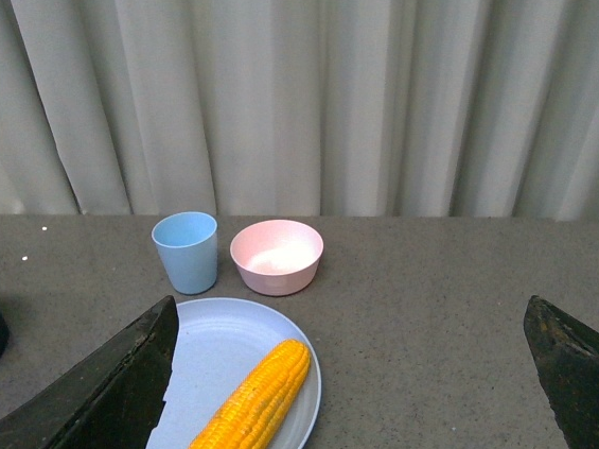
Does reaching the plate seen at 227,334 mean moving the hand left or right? left
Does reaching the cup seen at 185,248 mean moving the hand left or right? left
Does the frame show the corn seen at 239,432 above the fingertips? no
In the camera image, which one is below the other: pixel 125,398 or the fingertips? pixel 125,398
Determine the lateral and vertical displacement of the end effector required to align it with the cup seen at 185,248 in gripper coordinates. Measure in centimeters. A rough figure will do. left by 15, then down by 21
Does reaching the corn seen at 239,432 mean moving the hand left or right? left
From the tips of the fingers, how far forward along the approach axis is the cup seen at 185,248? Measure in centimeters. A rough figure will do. 33
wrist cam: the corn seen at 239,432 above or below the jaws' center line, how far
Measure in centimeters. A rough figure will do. down by 24
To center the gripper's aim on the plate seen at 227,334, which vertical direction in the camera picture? down
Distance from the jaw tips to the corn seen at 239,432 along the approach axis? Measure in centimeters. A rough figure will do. 12
